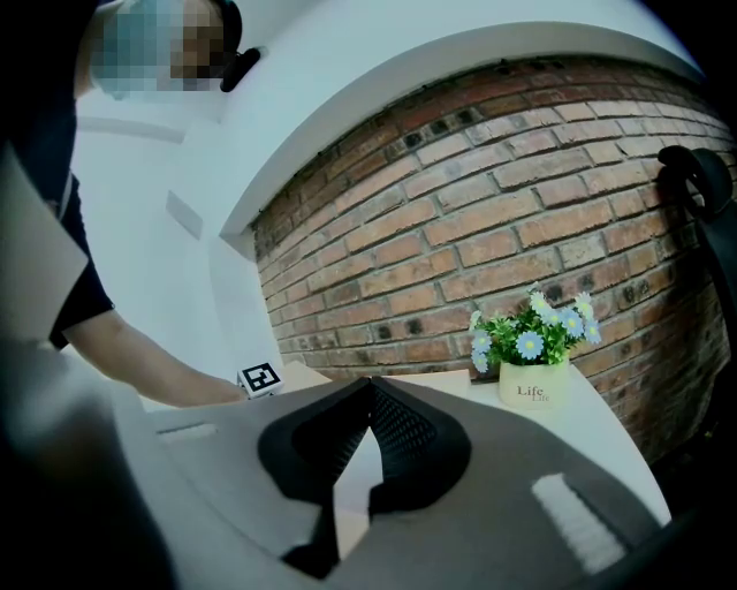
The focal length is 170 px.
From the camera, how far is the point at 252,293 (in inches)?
25.38

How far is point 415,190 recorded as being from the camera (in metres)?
0.343

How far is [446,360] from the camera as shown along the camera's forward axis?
0.347 m

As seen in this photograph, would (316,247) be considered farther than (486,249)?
Yes

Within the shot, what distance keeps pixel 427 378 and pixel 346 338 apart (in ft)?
0.809

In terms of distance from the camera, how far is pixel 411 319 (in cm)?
37.7

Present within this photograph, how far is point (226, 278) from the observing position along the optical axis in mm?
571

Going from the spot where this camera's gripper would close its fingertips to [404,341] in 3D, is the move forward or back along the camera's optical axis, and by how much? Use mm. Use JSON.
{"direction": "forward", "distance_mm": 284}

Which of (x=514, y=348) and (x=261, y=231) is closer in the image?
(x=514, y=348)

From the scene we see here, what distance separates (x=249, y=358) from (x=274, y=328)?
15.6cm

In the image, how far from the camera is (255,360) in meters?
0.583

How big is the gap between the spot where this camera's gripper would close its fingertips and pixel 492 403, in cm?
29.0

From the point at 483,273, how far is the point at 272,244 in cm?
68.9

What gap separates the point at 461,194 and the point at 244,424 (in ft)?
1.363

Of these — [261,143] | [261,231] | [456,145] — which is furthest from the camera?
[261,231]

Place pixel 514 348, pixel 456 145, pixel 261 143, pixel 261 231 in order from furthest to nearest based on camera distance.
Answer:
pixel 261 231 → pixel 261 143 → pixel 456 145 → pixel 514 348

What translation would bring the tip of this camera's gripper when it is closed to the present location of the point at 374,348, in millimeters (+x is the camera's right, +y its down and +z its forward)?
(15, 92, 324)

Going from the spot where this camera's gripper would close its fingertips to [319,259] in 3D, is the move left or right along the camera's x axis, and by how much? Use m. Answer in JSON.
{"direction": "left", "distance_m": 0.146}

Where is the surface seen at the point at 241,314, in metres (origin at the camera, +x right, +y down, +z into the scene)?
(-0.512, 0.087, 0.589)

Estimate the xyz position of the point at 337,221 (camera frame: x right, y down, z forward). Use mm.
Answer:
(-91, -190, 449)

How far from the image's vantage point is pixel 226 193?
50.5cm

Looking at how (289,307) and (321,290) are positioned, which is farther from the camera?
(289,307)

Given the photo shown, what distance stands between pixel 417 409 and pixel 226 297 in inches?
30.05

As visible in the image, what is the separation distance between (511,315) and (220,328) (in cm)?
86.1

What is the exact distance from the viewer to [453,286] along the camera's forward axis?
33.0 centimetres

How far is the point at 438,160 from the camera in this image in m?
0.309

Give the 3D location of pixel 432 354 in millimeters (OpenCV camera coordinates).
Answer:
(134, 138, 361)
